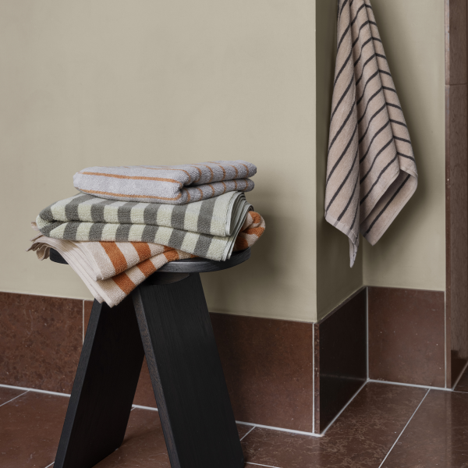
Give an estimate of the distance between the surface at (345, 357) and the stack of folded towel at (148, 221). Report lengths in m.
0.74 m
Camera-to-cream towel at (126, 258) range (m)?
1.53 m
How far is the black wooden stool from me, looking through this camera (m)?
1.64 m
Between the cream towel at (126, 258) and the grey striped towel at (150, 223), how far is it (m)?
0.07 m
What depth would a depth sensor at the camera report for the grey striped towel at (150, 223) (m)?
1.55 m
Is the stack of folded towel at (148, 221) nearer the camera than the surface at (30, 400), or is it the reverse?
the stack of folded towel at (148, 221)
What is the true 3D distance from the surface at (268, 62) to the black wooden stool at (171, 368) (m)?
0.69 m
